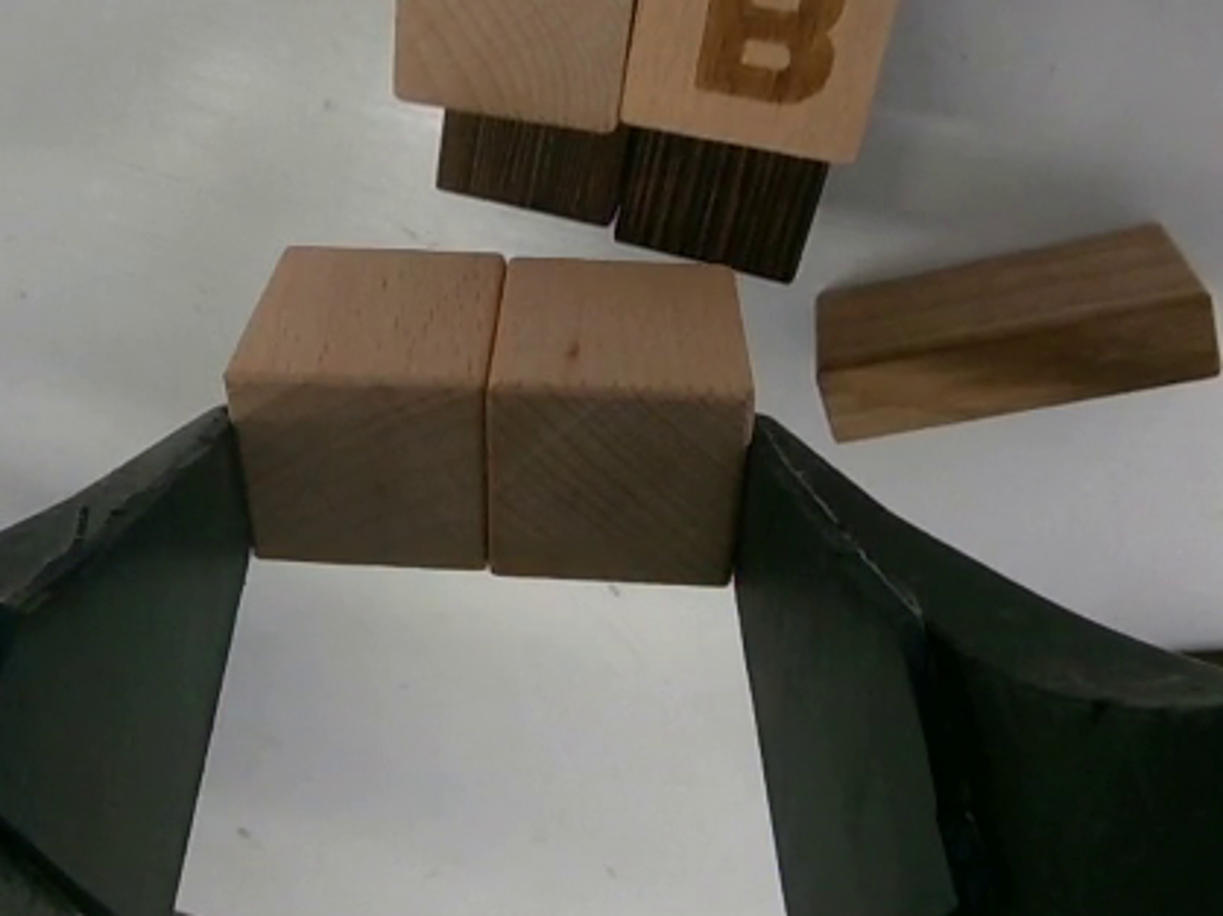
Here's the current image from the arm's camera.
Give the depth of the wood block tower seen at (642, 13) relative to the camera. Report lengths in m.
0.140 m

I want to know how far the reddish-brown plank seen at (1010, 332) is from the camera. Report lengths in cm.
18.0 cm

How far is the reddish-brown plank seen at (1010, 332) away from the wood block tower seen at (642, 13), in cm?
8.4 cm

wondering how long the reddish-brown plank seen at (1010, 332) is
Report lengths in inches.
2.3 in

